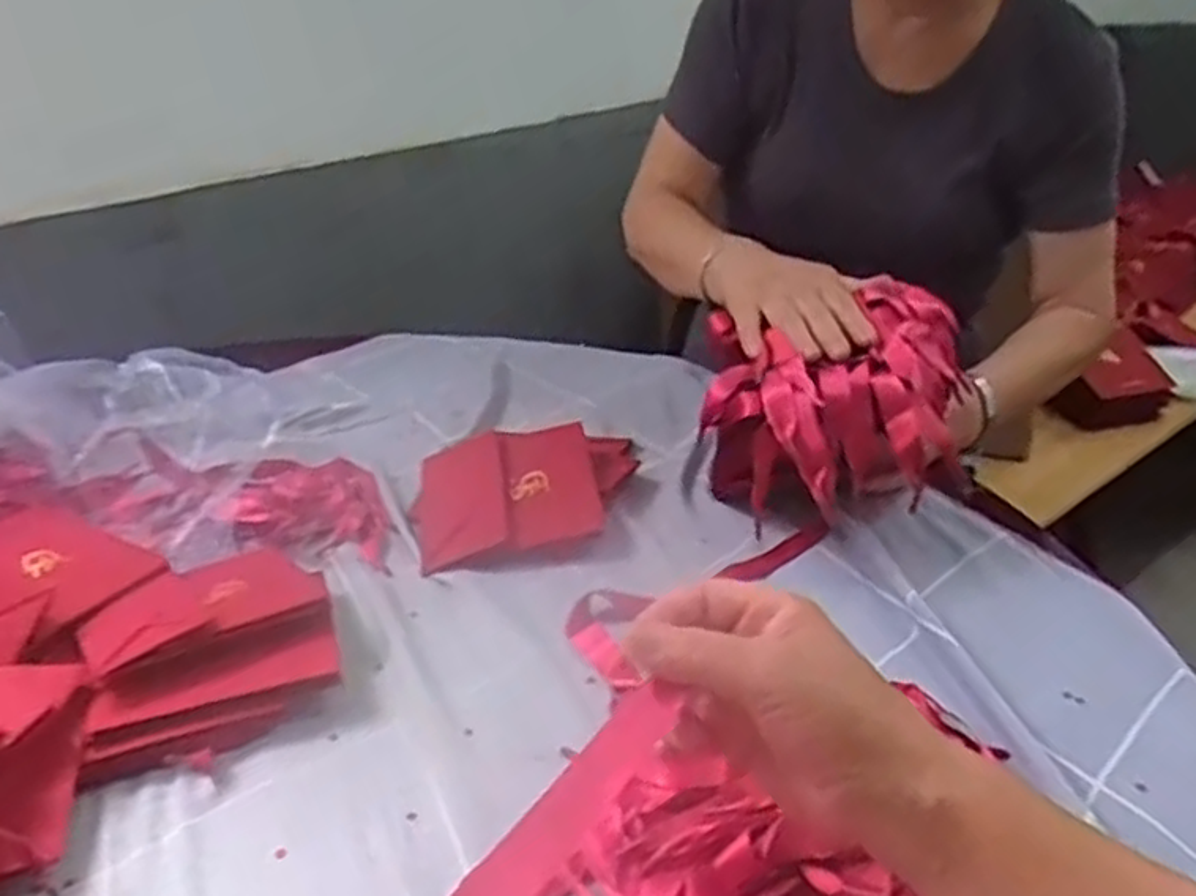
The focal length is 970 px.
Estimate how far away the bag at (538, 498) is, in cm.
77.4
